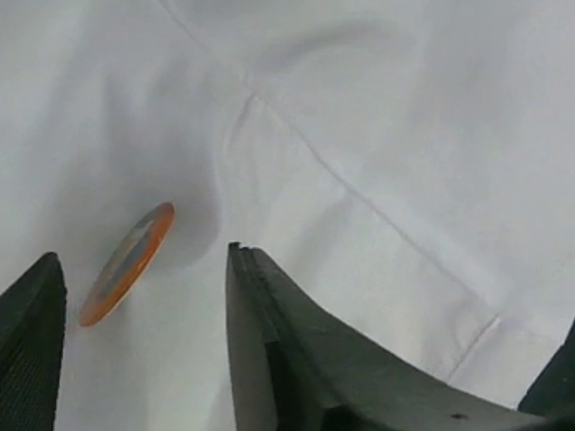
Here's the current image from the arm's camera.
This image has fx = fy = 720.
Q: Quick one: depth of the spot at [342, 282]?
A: 238 millimeters.
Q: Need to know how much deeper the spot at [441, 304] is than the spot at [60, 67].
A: 35 millimeters.
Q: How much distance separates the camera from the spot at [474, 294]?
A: 241 millimeters.
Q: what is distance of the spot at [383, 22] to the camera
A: 231 millimeters.
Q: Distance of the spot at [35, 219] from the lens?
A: 214 millimeters.
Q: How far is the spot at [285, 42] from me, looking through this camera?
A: 228 millimeters.
